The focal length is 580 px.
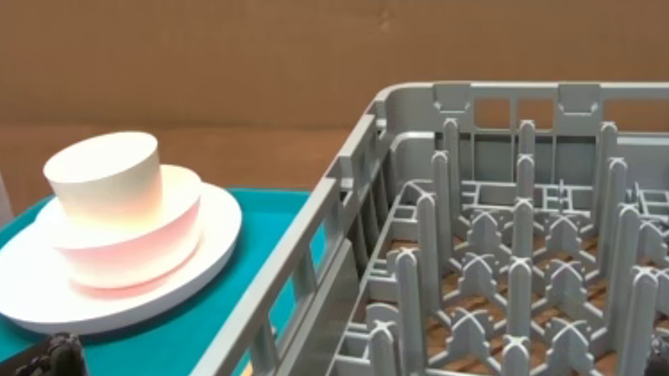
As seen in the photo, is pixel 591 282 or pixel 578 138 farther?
pixel 578 138

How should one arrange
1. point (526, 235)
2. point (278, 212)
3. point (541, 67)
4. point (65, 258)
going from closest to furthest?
1. point (526, 235)
2. point (65, 258)
3. point (278, 212)
4. point (541, 67)

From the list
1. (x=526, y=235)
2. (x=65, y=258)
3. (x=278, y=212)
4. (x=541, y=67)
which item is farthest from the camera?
(x=541, y=67)

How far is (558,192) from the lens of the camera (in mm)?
428

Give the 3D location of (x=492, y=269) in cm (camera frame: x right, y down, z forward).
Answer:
(9.9, 5.1, 36.2)

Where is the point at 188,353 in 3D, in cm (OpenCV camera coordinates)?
(-8.8, 10.0, 36.4)

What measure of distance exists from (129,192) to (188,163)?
0.223 metres

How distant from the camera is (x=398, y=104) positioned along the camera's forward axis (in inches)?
17.41

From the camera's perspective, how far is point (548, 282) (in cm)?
35.5

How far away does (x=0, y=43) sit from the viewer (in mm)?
750

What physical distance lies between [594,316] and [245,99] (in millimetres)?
467

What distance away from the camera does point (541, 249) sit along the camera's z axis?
0.389m

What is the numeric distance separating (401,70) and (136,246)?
33.2 centimetres

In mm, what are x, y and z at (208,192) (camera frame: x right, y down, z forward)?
(-103, 3, 484)

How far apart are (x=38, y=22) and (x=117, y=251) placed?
1.509 feet

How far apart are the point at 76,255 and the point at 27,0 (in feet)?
1.491

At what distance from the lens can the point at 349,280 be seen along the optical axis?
34.6cm

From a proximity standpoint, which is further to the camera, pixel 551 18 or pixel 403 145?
pixel 551 18

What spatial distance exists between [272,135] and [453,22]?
23.4 centimetres

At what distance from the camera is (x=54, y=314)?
15.38 inches

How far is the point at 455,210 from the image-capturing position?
422 millimetres

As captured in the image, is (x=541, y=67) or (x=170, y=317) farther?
(x=541, y=67)

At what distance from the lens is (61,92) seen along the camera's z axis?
759 millimetres
